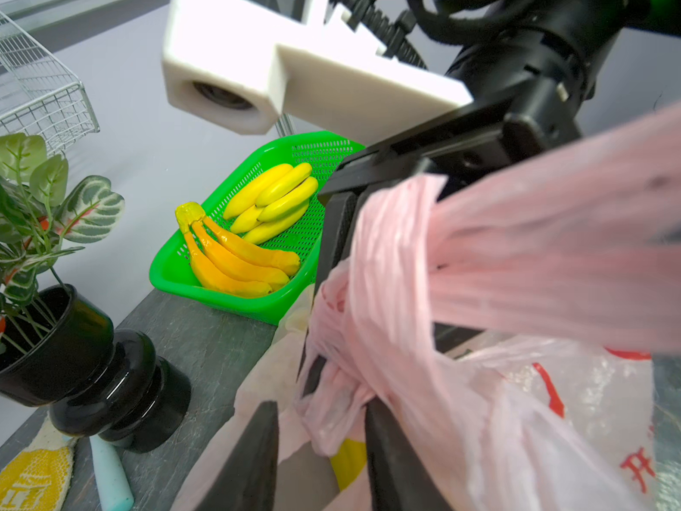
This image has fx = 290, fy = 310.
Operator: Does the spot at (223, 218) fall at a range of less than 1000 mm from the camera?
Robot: Yes
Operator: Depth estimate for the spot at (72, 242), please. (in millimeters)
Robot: 259 mm
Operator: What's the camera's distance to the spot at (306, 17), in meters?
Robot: 0.081 m
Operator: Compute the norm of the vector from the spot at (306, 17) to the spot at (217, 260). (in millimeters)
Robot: 407 mm
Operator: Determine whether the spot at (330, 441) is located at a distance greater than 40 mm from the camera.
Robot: Yes
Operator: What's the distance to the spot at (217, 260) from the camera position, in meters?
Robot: 0.437 m
